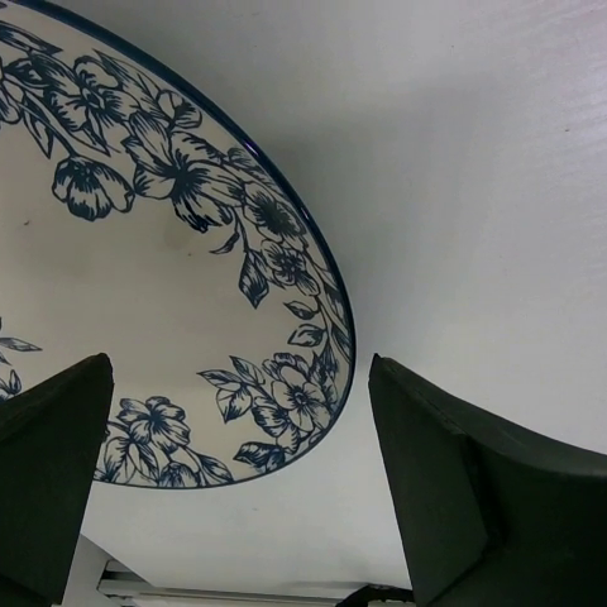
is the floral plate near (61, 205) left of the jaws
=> yep
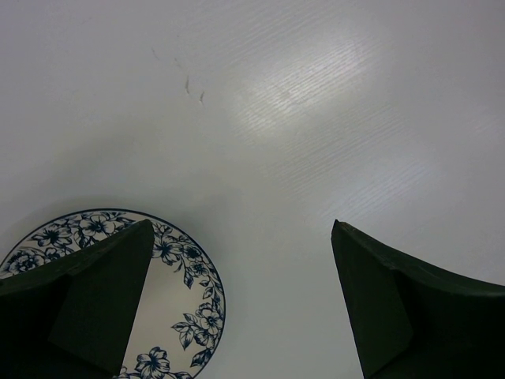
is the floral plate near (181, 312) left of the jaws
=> yep
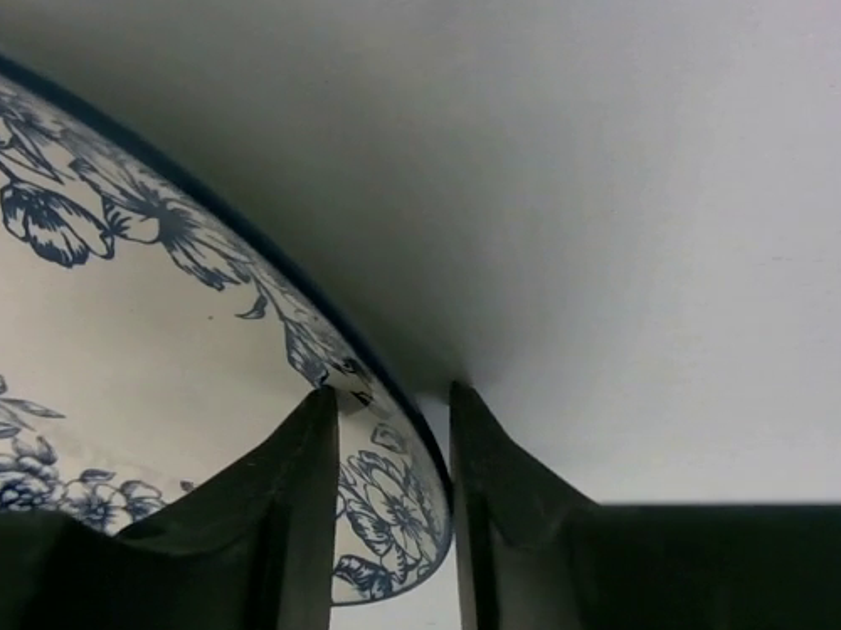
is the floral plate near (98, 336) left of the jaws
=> yep
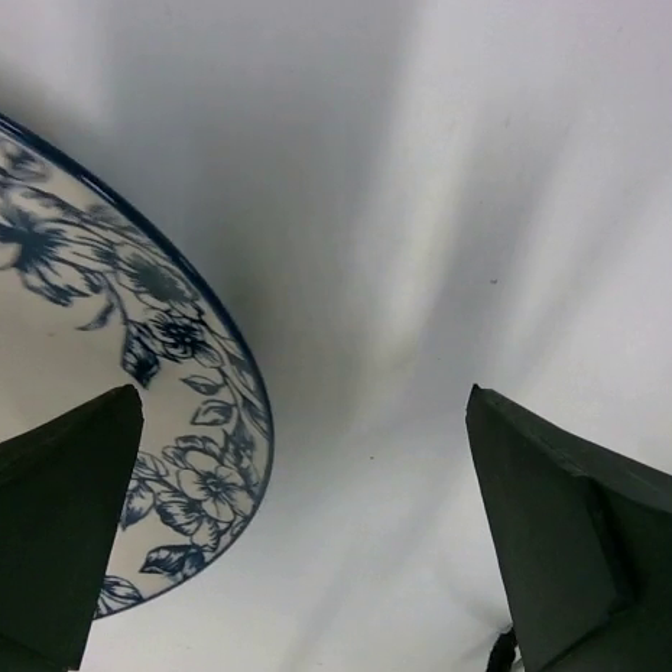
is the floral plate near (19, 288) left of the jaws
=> yep
